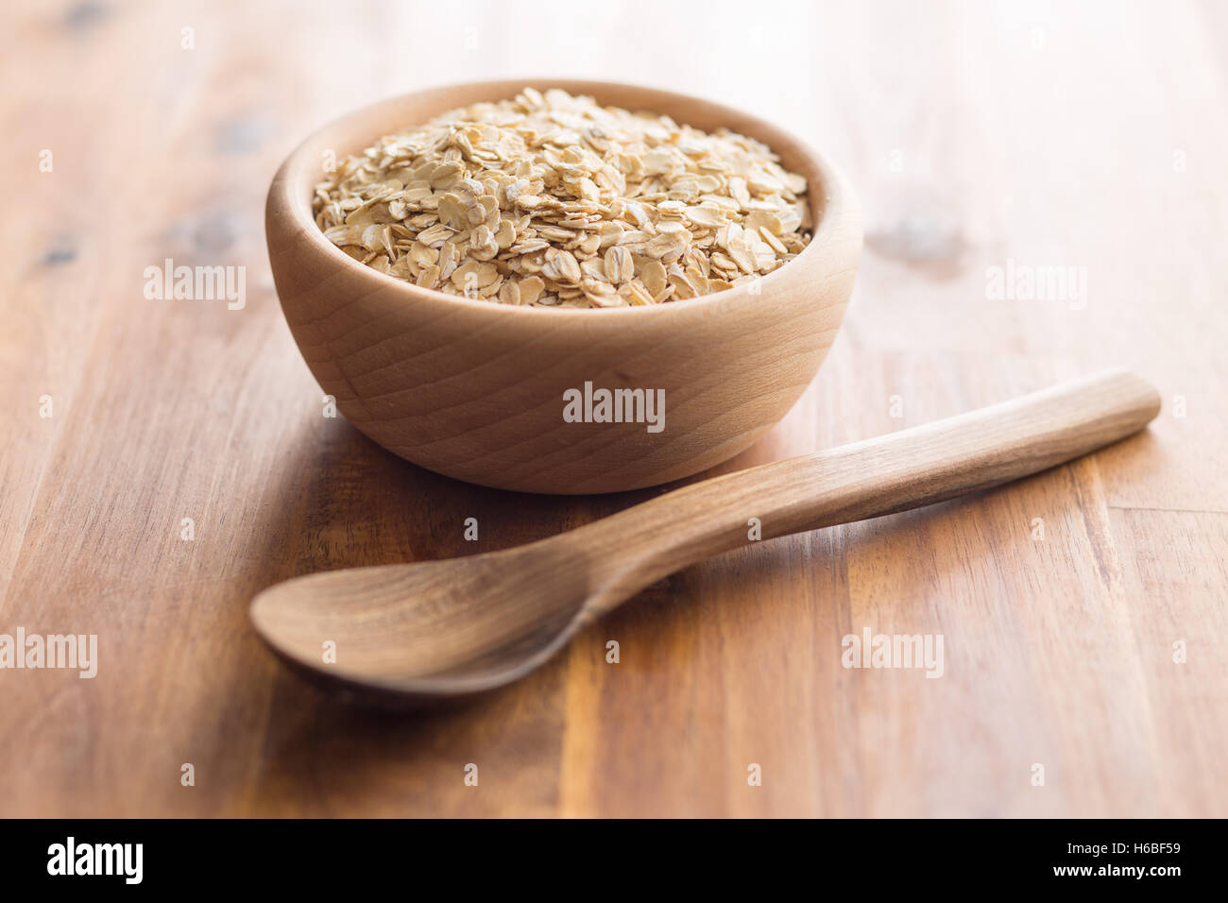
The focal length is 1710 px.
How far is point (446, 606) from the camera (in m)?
0.337
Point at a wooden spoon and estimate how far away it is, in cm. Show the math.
Pixel: (657, 543)
Opposite edges: (289, 660), (1154, 389)
Span in the image = √((1154 - 289)² + (660 - 389)²) = 906 px
True span ≈ 18.3 cm
Depth = focal length × true span / span in the image = 1710 × 18.3 / 906 = 34.5 cm
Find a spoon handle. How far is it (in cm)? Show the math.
Pixel: (860, 478)
Opposite edges: (585, 552), (1154, 395)
Span in the image = √((1154 - 585)² + (552 - 395)²) = 590 px
True span ≈ 12.7 cm
Depth = focal length × true span / span in the image = 1710 × 12.7 / 590 = 36.8 cm
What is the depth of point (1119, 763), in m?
0.331
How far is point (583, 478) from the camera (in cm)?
36.7
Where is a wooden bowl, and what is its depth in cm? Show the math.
Pixel: (540, 355)
Opposite edges: (290, 321), (830, 340)
Span in the image = √((830 - 290)² + (340 - 321)²) = 540 px
True span ≈ 11.3 cm
Depth = focal length × true span / span in the image = 1710 × 11.3 / 540 = 35.8 cm
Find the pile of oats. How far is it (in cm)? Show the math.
Pixel: (565, 205)
Opposite edges: (315, 201), (809, 212)
Span in the image = √((809 - 315)² + (212 - 201)²) = 494 px
True span ≈ 10.8 cm
Depth = focal length × true span / span in the image = 1710 × 10.8 / 494 = 37.4 cm
